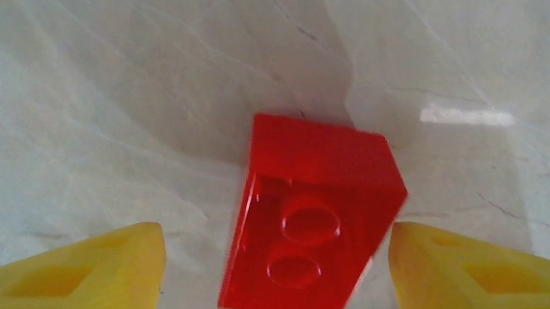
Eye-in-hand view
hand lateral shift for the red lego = 0.6 cm right
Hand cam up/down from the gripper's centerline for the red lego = up
